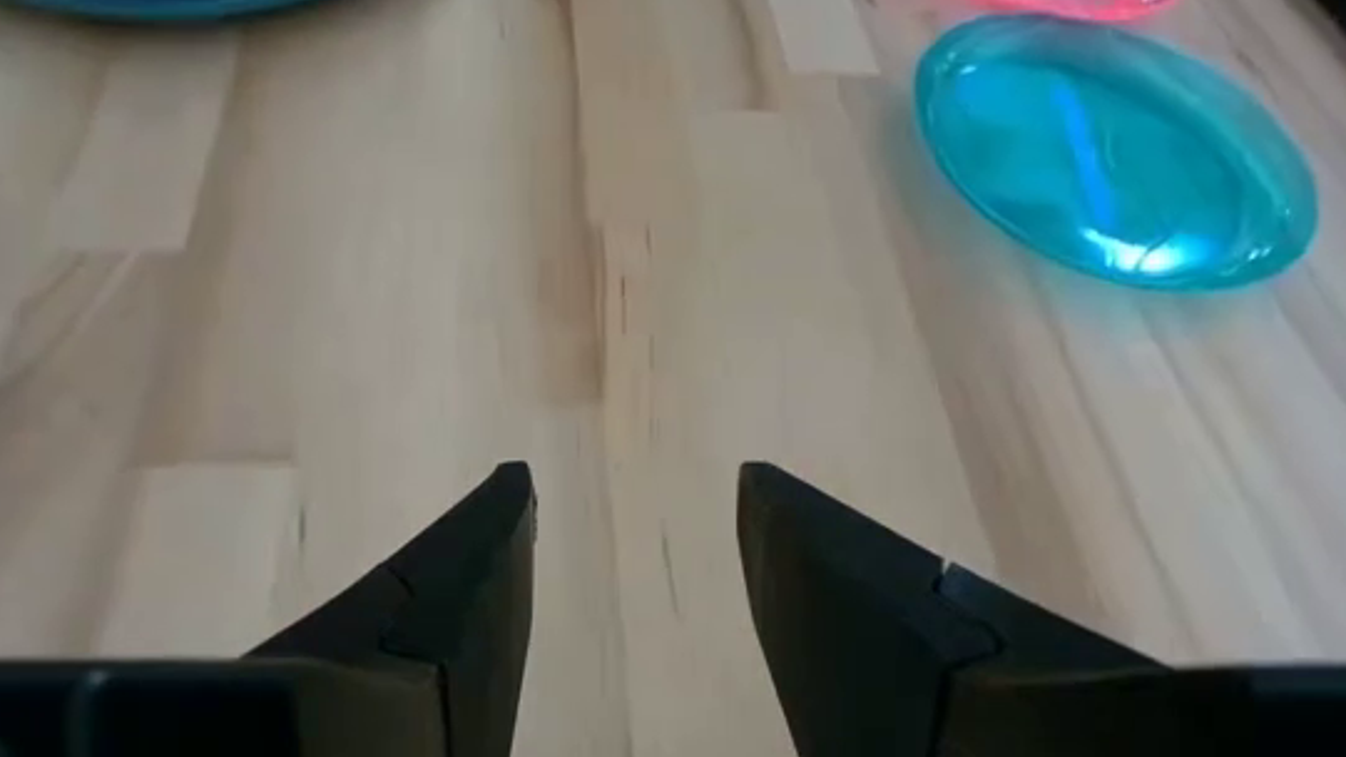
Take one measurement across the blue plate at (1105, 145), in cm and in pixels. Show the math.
True span ≈ 16.2 cm
Edge pixels: (915, 82), (1315, 228)
Span in the image = sqrt((1315 - 915)^2 + (228 - 82)^2) = 426 px
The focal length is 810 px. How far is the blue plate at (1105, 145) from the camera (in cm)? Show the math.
Distance = focal length * true span / span in the image = 810 * 16.2 / 426 = 30.8 cm
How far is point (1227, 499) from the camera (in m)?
0.254
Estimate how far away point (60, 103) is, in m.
0.307
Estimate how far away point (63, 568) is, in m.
0.213
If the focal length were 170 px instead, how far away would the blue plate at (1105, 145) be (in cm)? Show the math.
Distance = focal length * true span / span in the image = 170 * 16.2 / 426 = 6.5 cm
